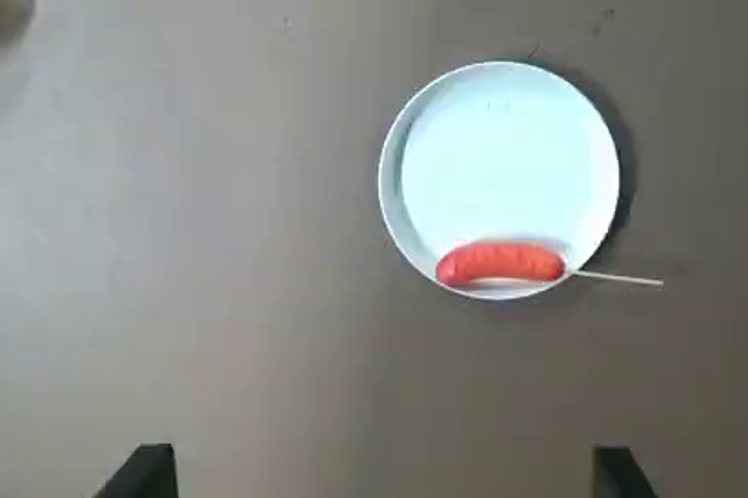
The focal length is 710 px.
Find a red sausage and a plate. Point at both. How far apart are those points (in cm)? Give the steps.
Red sausage: pixel (464, 266), depth ≈ 54.1 cm
Plate: pixel (501, 153), depth ≈ 54.9 cm
Difference across the image ≈ 9.2 cm
Depth difference = 54.9 − 54.1 = 0.8 cm
Straight-line distance = √(difference across the image² + depth difference²) = √(9.2² + 0.8²) = 9.2 cm
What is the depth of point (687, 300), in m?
0.56
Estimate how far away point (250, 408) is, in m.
0.60
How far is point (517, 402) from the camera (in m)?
0.59
